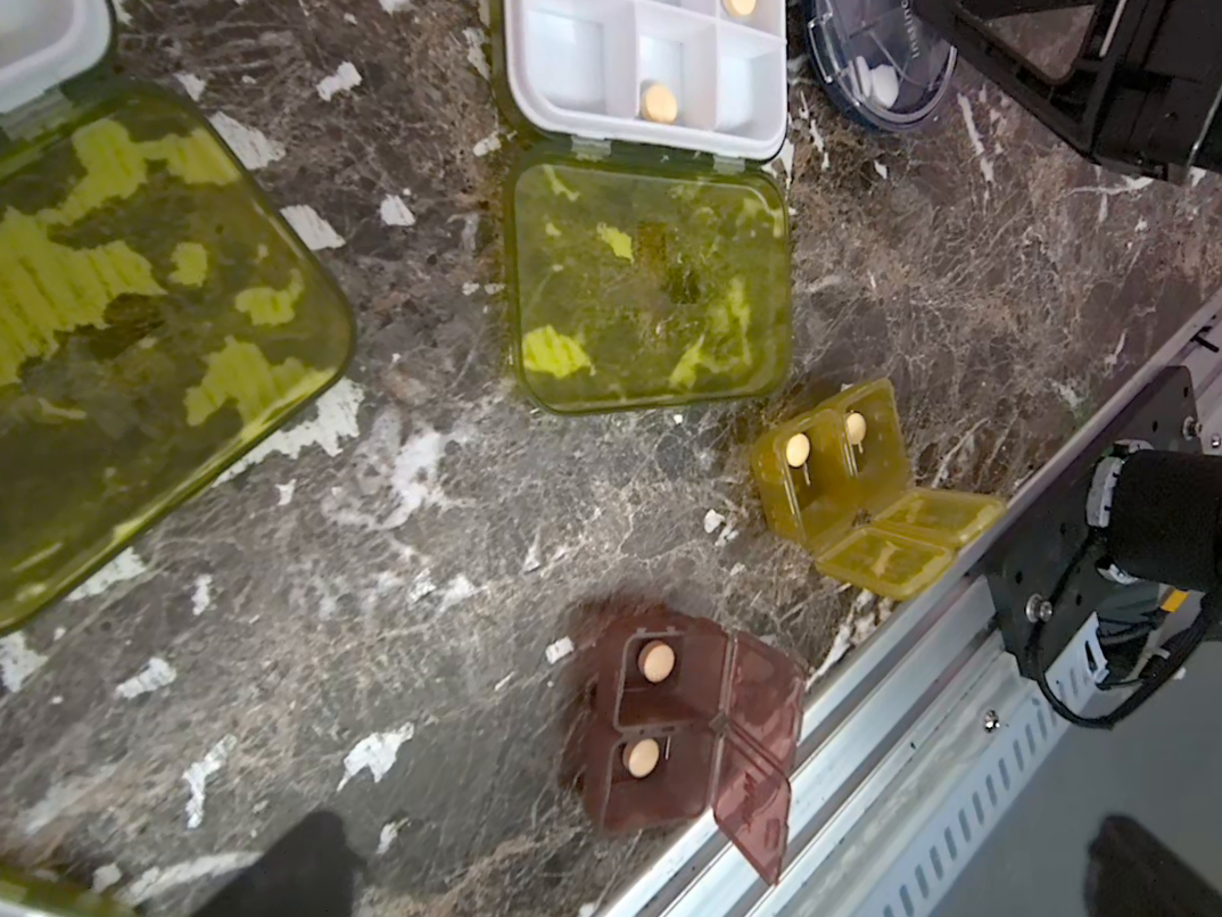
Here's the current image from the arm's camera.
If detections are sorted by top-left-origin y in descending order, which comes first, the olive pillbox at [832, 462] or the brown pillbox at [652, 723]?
The brown pillbox

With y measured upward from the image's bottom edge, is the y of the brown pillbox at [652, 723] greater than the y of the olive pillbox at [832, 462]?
No

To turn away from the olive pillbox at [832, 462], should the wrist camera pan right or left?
Left

